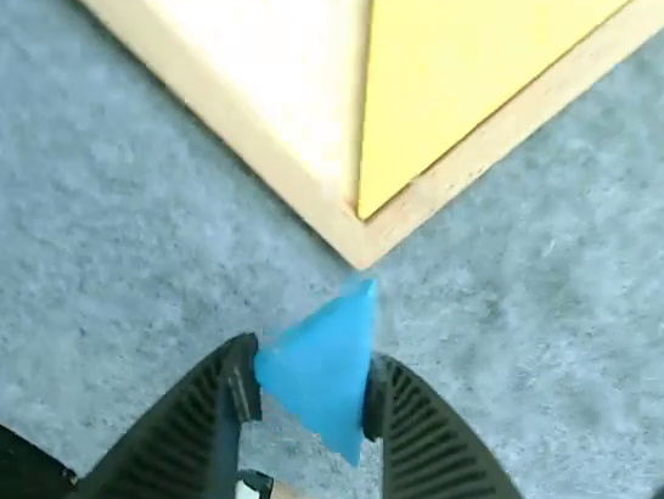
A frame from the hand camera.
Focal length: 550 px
### Tell me how far into the scene the wooden tray seen at (360, 237) sits, measured from the camera. Round it.
0.14 m

### What distance is the point at (529, 228) from the camera at? Round it.
0.14 m

### How far does the camera sit from the point at (140, 265)? Round it.
0.15 m

